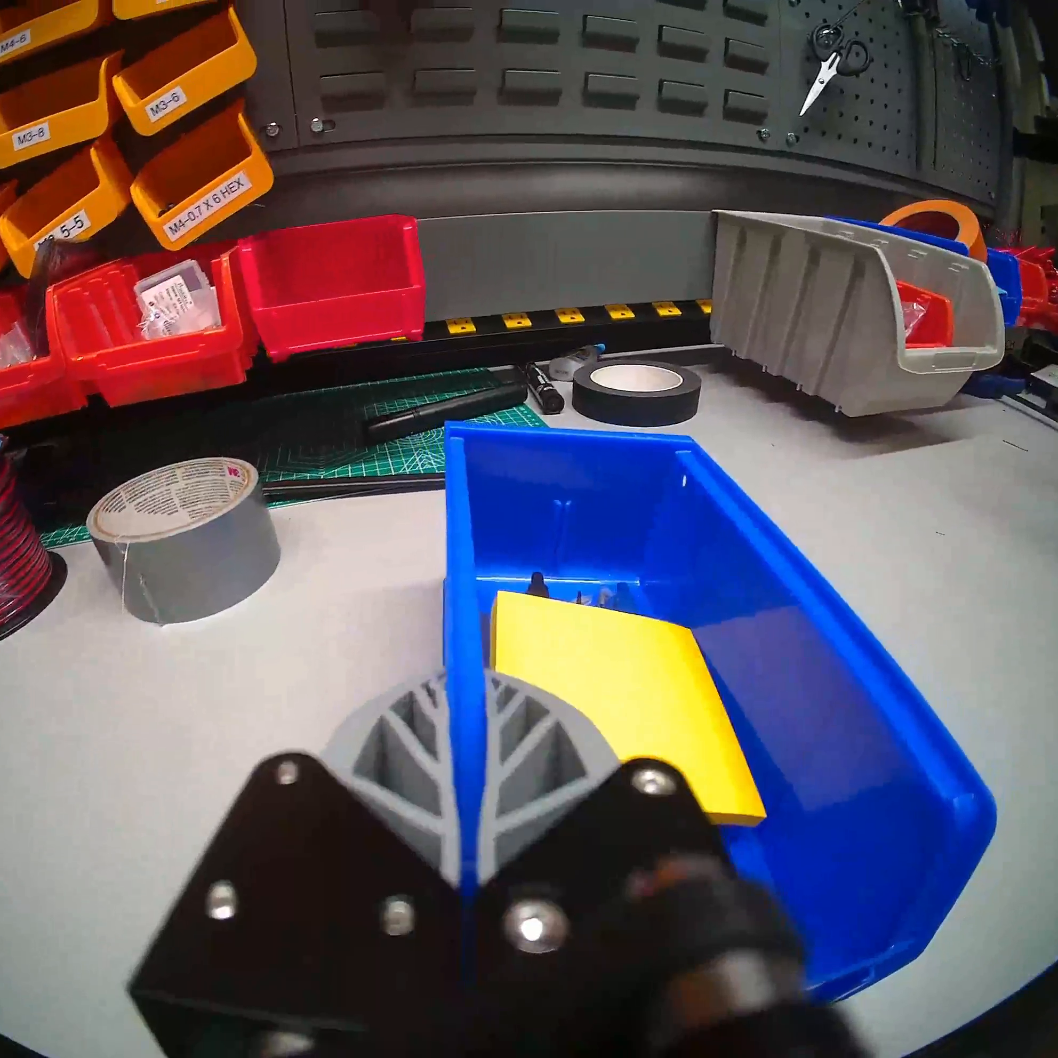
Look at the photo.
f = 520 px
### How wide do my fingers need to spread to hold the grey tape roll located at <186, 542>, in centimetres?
8.1

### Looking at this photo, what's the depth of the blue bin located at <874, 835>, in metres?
0.102

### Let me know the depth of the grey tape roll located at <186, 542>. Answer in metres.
0.227

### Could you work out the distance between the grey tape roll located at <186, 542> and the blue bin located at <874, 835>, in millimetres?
265

